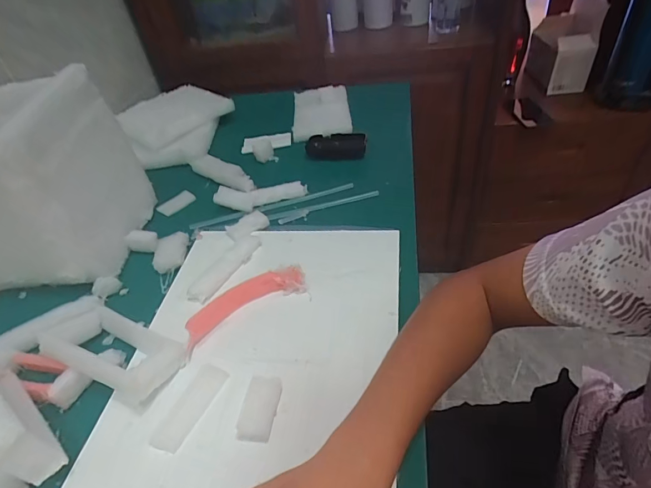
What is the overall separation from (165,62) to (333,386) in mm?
912

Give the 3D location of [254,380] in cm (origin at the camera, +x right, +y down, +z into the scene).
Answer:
(-7.0, 13.4, 38.8)

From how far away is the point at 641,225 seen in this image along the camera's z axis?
0.839 ft

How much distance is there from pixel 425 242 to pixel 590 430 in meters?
0.91

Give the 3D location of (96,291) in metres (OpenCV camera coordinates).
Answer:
(-0.309, 0.065, 0.534)

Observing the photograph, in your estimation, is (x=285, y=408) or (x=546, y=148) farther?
(x=546, y=148)

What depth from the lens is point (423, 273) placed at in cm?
146.9

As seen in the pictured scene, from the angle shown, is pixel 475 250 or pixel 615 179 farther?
pixel 475 250

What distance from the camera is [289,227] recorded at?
0.59 metres

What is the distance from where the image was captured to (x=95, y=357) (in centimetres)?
40.4

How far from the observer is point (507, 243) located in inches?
51.41

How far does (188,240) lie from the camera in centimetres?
59.4

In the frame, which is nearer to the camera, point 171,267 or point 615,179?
point 171,267

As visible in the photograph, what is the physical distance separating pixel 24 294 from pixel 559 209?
130.3 cm

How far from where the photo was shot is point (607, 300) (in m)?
0.28

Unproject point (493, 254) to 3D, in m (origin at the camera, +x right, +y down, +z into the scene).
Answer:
(0.566, 0.035, 1.333)

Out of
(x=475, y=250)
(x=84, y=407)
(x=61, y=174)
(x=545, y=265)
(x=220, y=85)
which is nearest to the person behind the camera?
(x=545, y=265)

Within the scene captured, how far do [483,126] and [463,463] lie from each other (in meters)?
1.10

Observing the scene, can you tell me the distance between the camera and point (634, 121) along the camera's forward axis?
99.4 cm

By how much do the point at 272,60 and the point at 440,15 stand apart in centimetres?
49.4

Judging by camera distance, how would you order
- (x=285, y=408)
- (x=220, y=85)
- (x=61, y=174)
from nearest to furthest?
(x=285, y=408), (x=61, y=174), (x=220, y=85)

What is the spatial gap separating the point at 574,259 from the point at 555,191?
0.97 meters

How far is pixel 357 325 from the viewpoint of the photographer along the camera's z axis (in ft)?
1.48
